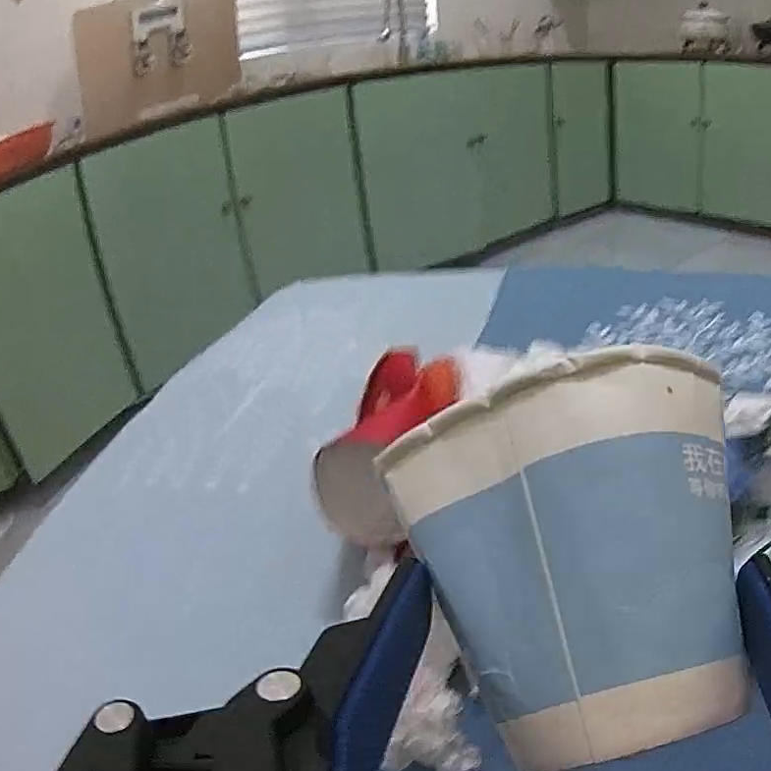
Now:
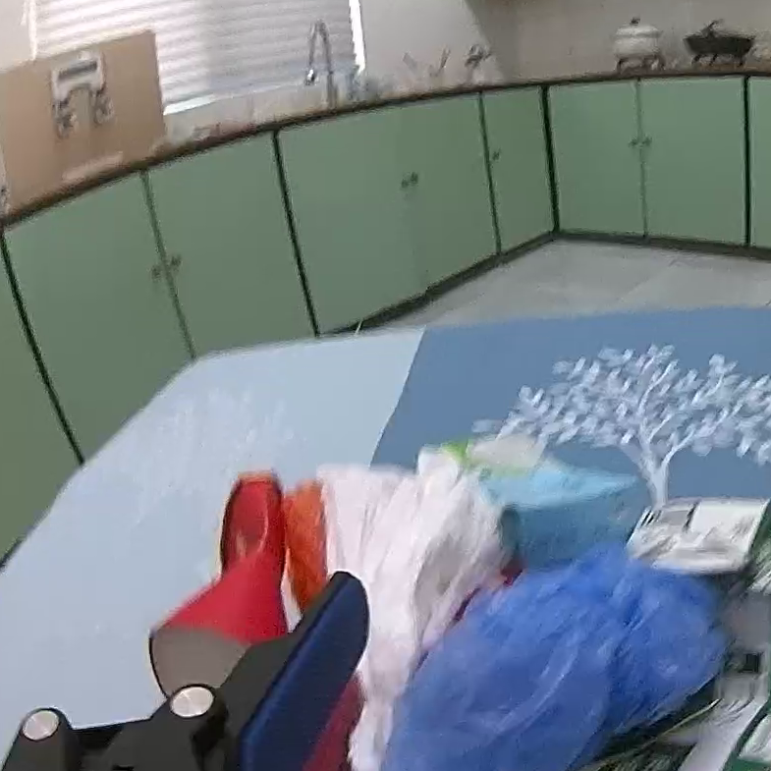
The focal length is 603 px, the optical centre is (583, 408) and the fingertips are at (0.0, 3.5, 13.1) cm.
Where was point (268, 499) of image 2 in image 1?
[412, 367]
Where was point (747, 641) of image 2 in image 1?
[761, 497]
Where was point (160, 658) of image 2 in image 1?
[324, 478]
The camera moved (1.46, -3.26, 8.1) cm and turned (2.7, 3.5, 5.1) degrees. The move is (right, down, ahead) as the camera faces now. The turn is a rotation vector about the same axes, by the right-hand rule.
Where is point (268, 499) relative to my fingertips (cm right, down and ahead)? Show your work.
In image 1: (412, 367)
Lens distortion: too large to triangulate
Depth: about 19.6 cm
Right of the camera: about -11.4 cm
Down from the camera: about 3.3 cm
Offset = (right, down, depth) - fingertips = (-11.4, 3.3, 19.6) - (0.0, 3.5, 13.1) = (-11.4, -0.2, 6.5) cm
Between the fingers? no
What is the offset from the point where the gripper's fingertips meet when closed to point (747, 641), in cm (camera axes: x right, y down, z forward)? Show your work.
In image 1: (761, 497)
Lens distortion: too large to triangulate
Depth: about 18.3 cm
Right of the camera: about 5.4 cm
Down from the camera: about 7.7 cm
Offset = (right, down, depth) - fingertips = (5.4, 7.7, 18.3) - (0.0, 3.5, 13.1) = (5.4, 4.2, 5.2) cm
Between the fingers? no
